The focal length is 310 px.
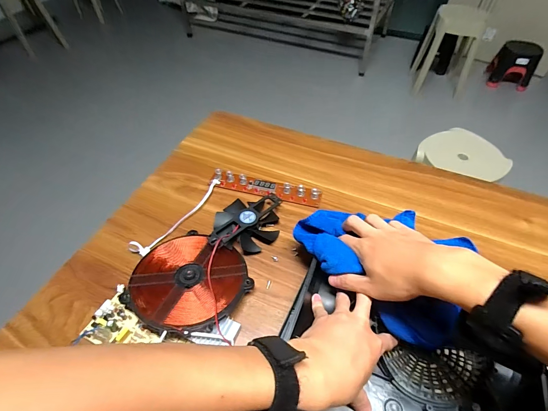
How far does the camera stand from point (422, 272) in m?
0.284

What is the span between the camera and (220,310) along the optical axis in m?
0.394

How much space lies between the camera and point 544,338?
21.6 centimetres

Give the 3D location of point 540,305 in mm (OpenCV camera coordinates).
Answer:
(197, 74, 226)

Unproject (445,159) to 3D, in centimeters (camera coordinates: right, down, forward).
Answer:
(58.0, -15.7, 103.9)

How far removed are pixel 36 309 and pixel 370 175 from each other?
58.1 cm

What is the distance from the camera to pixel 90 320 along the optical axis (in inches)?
16.17

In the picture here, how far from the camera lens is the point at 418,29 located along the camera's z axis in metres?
2.336

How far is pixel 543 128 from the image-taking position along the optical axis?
1.976 metres

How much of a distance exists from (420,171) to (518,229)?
0.587 feet

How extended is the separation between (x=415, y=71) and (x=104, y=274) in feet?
7.655

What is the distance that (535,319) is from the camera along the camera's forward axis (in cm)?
22.2

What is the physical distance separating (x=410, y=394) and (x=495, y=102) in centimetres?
250.3

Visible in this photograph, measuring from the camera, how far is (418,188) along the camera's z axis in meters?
0.559

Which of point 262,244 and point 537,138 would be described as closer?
point 262,244

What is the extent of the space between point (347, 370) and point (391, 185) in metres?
0.385

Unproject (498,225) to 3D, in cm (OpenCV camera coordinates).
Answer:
(36.9, 3.3, 50.5)

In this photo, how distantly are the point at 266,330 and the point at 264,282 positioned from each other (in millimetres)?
70

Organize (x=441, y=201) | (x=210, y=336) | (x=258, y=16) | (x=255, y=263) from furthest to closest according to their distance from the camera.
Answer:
1. (x=258, y=16)
2. (x=441, y=201)
3. (x=255, y=263)
4. (x=210, y=336)

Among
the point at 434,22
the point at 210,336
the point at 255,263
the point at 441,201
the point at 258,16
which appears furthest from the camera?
the point at 258,16

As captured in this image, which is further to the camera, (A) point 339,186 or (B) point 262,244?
(A) point 339,186

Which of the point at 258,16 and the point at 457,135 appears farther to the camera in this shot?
the point at 258,16

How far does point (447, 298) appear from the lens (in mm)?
266
